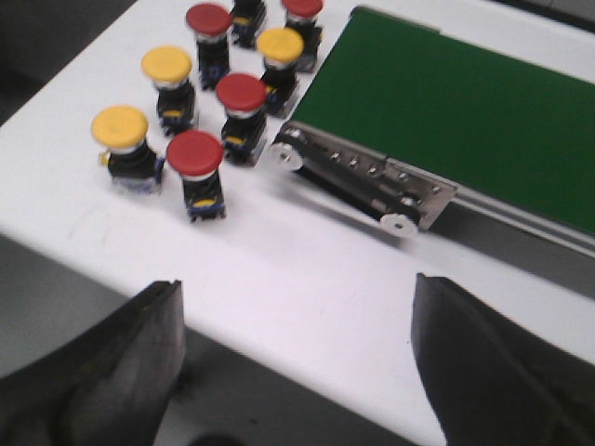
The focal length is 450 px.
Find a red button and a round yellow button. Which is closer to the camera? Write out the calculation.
Red button: at (195, 152), depth ≈ 30.9 cm
Round yellow button: at (280, 44), depth ≈ 37.2 cm
Compare the depths: 30.9 < 37.2
Closer to the camera: red button
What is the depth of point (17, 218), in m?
0.356
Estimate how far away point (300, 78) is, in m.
0.458
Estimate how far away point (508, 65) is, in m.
0.381
